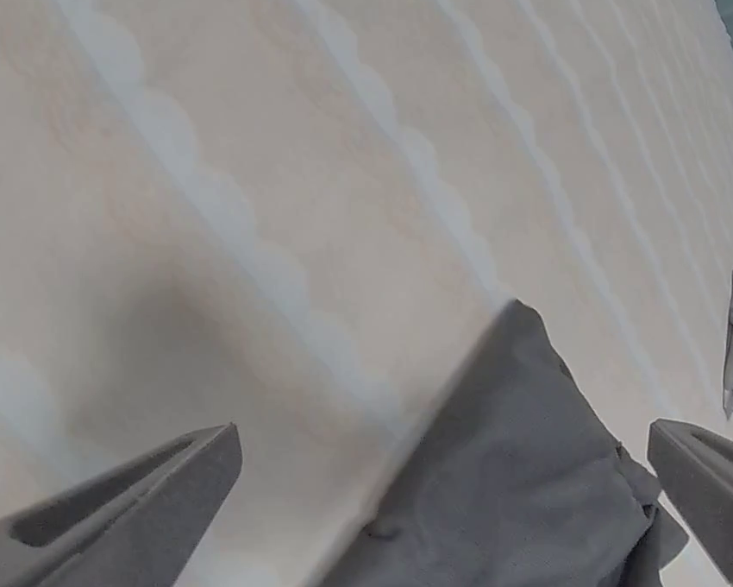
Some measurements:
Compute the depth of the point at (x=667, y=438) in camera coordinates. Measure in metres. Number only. 0.077
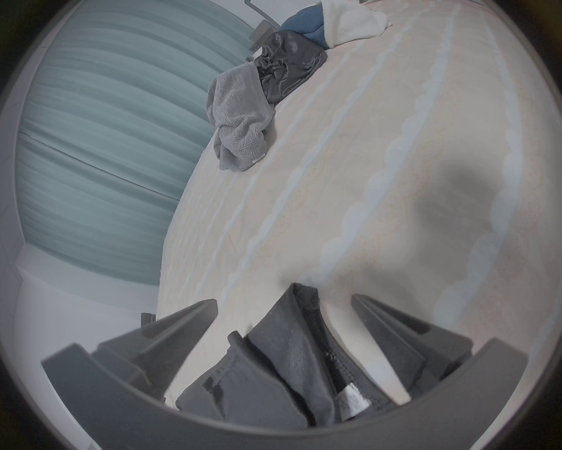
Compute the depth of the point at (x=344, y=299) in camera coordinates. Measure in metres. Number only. 0.086
